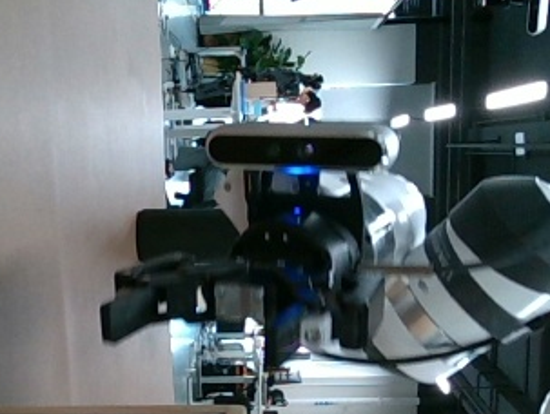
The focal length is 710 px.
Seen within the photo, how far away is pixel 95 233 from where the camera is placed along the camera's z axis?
2.953ft

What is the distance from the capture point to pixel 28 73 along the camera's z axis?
66.1cm

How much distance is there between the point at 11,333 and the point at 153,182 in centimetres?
82.0

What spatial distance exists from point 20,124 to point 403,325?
0.380 m

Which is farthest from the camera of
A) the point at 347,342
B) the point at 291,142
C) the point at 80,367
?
the point at 80,367

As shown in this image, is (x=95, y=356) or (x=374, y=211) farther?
(x=95, y=356)

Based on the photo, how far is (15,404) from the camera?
57.9 cm

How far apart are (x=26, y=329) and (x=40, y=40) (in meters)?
0.288

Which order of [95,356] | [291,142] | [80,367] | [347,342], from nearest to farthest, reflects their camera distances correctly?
1. [291,142]
2. [347,342]
3. [80,367]
4. [95,356]

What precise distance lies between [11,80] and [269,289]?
0.315 meters

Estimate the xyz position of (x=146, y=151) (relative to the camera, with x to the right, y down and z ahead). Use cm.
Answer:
(-24.2, -10.2, 132.6)

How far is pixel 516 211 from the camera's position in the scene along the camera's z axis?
0.549 m

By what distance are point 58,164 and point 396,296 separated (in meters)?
0.392

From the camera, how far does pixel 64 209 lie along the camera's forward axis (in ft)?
2.497

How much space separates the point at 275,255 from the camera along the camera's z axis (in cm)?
48.1

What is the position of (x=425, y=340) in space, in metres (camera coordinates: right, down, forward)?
(0.119, 0.107, 0.565)

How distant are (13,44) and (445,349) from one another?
45.2 cm

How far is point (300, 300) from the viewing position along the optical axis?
0.481 metres

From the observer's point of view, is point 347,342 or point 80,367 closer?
point 347,342

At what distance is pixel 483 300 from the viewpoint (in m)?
0.548

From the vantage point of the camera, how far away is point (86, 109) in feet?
2.880

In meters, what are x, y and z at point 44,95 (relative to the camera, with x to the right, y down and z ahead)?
(-0.232, -0.112, 0.708)
